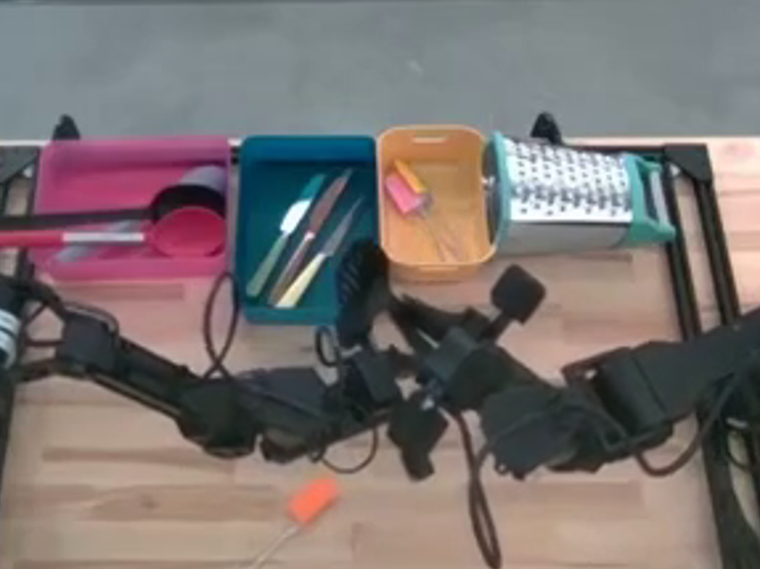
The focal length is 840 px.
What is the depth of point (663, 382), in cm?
65.7
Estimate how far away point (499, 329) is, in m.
0.74
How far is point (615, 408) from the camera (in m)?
0.67
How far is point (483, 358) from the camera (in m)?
0.67
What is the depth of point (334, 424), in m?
0.81
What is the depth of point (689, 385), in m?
0.65
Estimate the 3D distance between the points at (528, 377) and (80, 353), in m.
0.37
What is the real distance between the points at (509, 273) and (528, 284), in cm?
1.8
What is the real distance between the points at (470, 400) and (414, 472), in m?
0.13
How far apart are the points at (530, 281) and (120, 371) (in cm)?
36.0
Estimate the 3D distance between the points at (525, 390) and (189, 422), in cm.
33.4
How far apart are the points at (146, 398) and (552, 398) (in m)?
0.36
